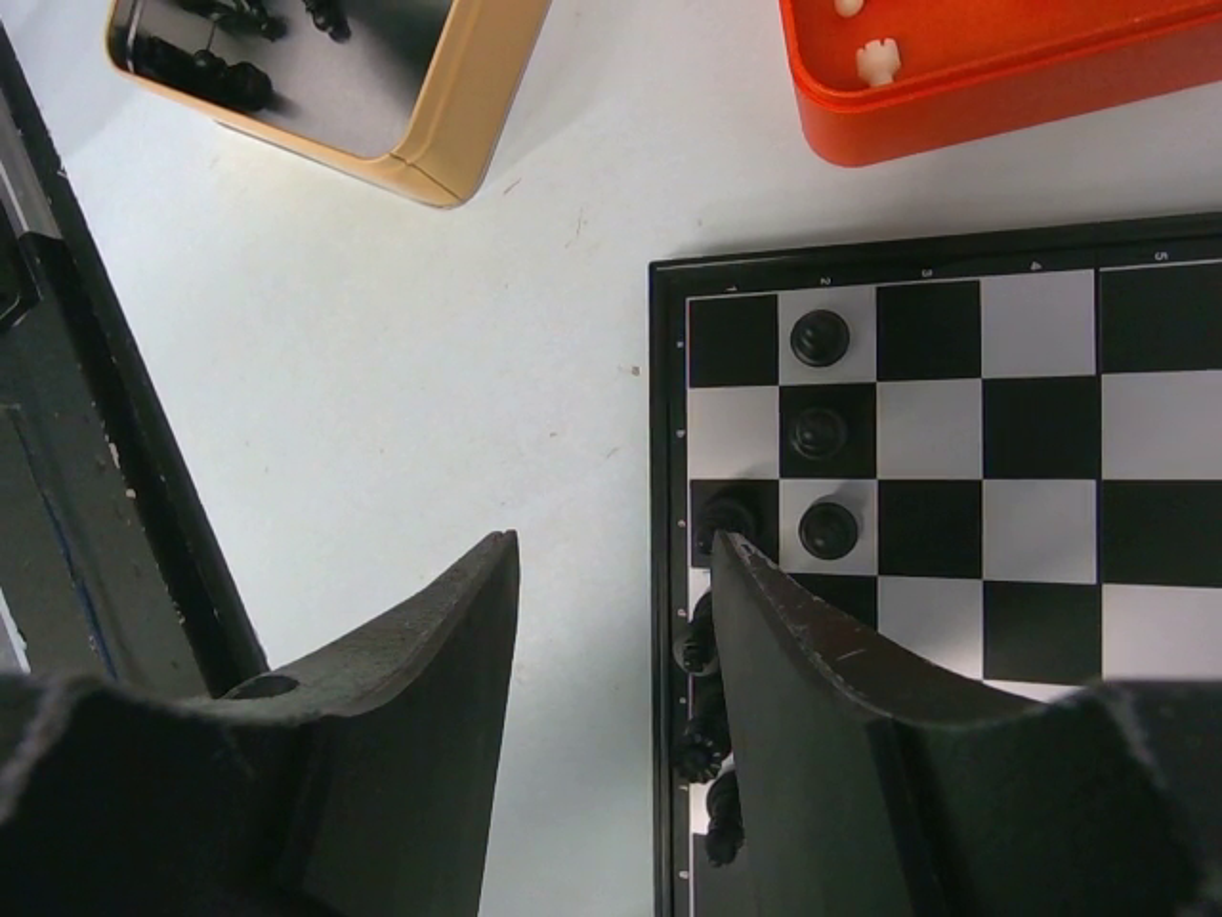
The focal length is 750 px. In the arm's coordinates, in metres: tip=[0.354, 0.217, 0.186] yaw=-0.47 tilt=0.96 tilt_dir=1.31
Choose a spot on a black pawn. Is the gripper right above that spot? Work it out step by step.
Black pawn: pixel (829, 526)
Spot straight below the gripper: (735, 517)
Gap right in the image ≈ 0.038 m
Gap up in the image ≈ -0.003 m
Image right, in the arm's axes = (cos(yaw), sin(yaw)) = (cos(-0.47), sin(-0.47)) = (0.892, -0.453)
Image up, in the arm's axes = (-sin(yaw), cos(yaw)) = (0.453, 0.892)
Move = gap right * image right + gap up * image up = 0.038 * (0.892, -0.453) + (-0.003) * (0.453, 0.892) = (0.033, -0.020) m
Target = tip + move = (0.354, 0.217) + (0.033, -0.020) = (0.387, 0.197) m
Distance to move = sqrt(0.033^2 + (-0.020)^2) = 0.039 m
Lined up (within 0.02 m)? 0.039 >= 0.02, so no
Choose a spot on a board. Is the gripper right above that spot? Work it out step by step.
Board: pixel (995, 402)
Spot straight below the gripper: (735, 517)
Gap right in the image ≈ 0.095 m
Gap up in the image ≈ 0.040 m
Image right, in the arm's axes = (cos(yaw), sin(yaw)) = (cos(-0.47), sin(-0.47)) = (0.892, -0.453)
Image up, in the arm's axes = (-sin(yaw), cos(yaw)) = (0.453, 0.892)
Move = gap right * image right + gap up * image up = 0.095 * (0.892, -0.453) + 0.040 * (0.453, 0.892) = (0.103, -0.007) m
Target = tip + move = (0.354, 0.217) + (0.103, -0.007) = (0.457, 0.210) m
Distance to move = sqrt(0.103^2 + (-0.007)^2) = 0.103 m
Lined up (within 0.02 m)? 0.103 >= 0.02, so no
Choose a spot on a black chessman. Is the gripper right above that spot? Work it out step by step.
Black chessman: pixel (722, 841)
Spot straight below the gripper: (735, 517)
Gap right in the image ≈ 0.001 m
Gap up in the image ≈ -0.113 m
Image right, in the arm's axes = (cos(yaw), sin(yaw)) = (cos(-0.47), sin(-0.47)) = (0.892, -0.453)
Image up, in the arm's axes = (-sin(yaw), cos(yaw)) = (0.453, 0.892)
Move = gap right * image right + gap up * image up = 0.001 * (0.892, -0.453) + (-0.113) * (0.453, 0.892) = (-0.050, -0.101) m
Target = tip + move = (0.354, 0.217) + (-0.050, -0.101) = (0.304, 0.116) m
Distance to move = sqrt((-0.050)^2 + (-0.101)^2) = 0.113 m
Lined up (within 0.02 m)? 0.113 >= 0.02, so no
